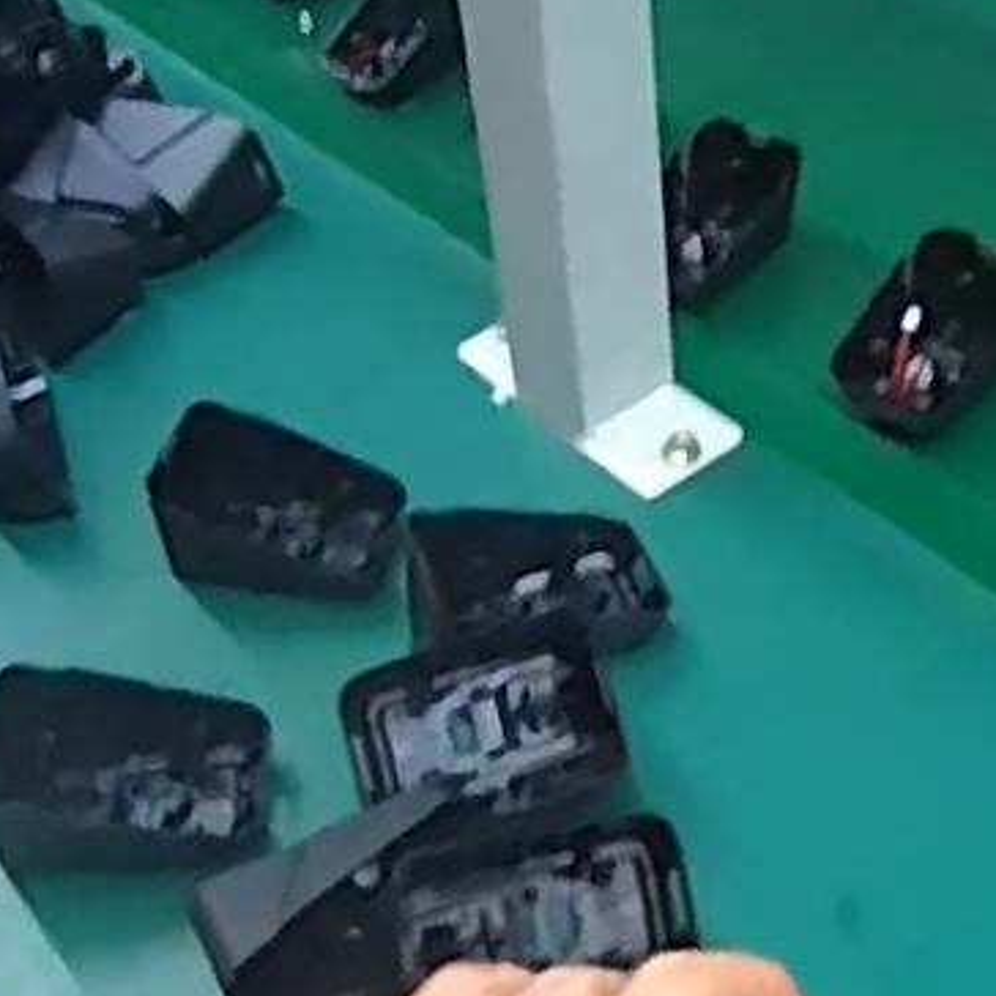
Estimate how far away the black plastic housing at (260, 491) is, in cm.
53.8
